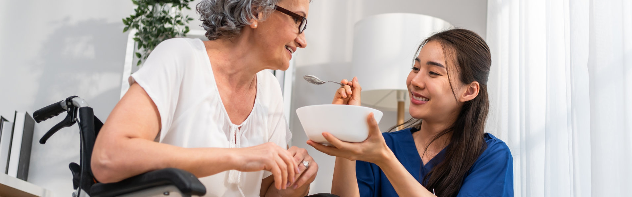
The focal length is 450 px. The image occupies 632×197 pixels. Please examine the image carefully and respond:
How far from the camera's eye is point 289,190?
119 cm

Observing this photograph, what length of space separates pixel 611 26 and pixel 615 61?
96 millimetres

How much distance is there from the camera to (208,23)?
121 cm

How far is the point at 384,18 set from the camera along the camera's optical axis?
6.29 feet

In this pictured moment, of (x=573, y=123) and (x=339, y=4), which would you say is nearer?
(x=573, y=123)

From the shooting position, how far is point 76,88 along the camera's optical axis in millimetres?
2196

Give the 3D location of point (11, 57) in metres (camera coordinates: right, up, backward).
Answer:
(-1.48, 0.20, -2.18)

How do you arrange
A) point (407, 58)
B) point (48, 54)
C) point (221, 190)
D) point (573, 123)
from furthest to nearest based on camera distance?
point (48, 54), point (407, 58), point (573, 123), point (221, 190)

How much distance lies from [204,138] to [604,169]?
99 cm

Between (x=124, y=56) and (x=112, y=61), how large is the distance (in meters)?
0.06

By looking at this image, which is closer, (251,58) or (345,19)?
(251,58)

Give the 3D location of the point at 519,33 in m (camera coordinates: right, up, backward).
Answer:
(0.79, 0.25, -1.75)

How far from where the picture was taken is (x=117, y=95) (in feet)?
7.20

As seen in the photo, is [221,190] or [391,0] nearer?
[221,190]

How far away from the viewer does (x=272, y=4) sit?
44.5 inches

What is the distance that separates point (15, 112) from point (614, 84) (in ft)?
7.59

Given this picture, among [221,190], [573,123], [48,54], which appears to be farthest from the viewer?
[48,54]

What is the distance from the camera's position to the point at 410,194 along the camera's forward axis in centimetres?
119

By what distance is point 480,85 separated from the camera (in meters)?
1.48

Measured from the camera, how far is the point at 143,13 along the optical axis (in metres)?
2.06

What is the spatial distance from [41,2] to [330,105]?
1.96 metres

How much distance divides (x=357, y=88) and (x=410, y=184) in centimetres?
33

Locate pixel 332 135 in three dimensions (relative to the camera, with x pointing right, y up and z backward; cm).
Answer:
(4, -8, -101)
